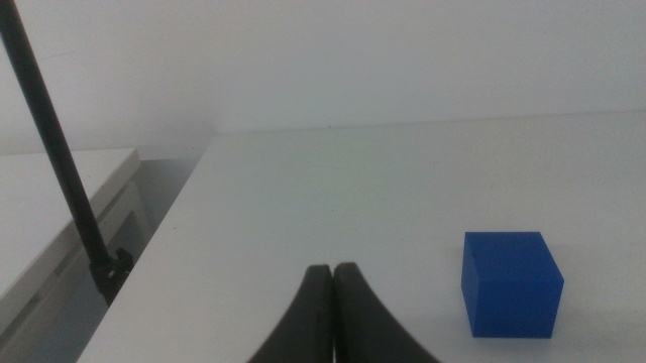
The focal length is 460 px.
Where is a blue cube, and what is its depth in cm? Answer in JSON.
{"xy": [512, 282], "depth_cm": 28.0}
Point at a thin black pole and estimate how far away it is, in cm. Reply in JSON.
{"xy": [61, 162], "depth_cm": 41.0}
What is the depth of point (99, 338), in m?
0.331
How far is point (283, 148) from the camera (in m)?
0.584
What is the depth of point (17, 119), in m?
0.634
